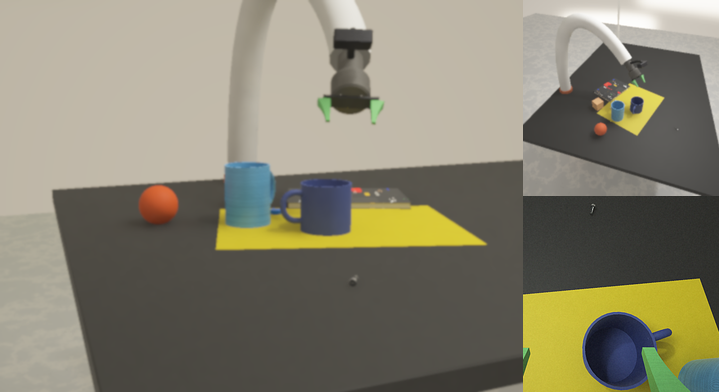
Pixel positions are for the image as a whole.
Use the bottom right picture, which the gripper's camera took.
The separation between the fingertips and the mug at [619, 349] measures 179 mm.
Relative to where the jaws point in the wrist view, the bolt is 48 mm up.
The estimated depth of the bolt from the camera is 375 mm.
